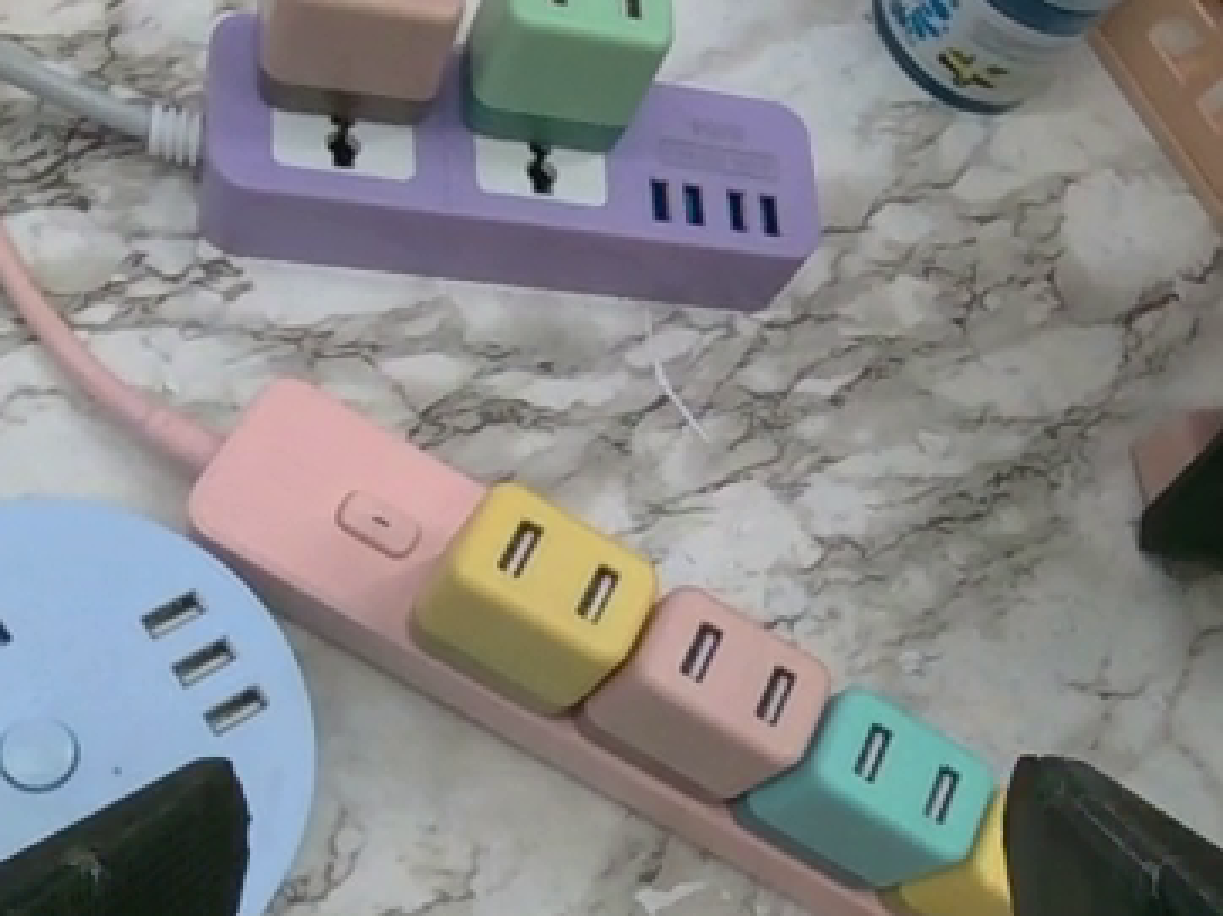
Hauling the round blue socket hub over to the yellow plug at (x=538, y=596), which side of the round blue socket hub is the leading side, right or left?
right

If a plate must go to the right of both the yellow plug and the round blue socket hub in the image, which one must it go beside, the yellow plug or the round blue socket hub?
the yellow plug

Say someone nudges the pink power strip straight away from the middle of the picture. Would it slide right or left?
left

